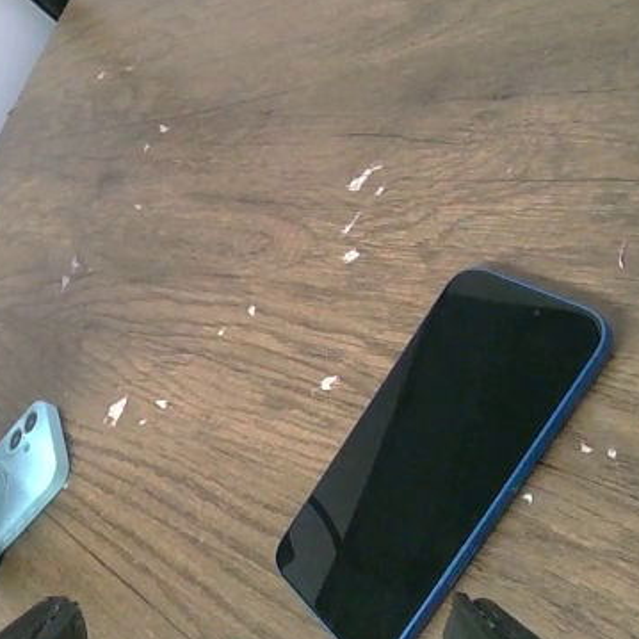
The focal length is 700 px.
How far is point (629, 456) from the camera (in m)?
0.22
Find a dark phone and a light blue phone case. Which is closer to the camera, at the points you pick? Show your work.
Dark phone: pixel (502, 358), depth ≈ 25.1 cm
Light blue phone case: pixel (24, 470), depth ≈ 45.0 cm
Comparison: 25.1 < 45.0
Answer: dark phone
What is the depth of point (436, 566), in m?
0.24
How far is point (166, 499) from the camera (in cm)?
36.2
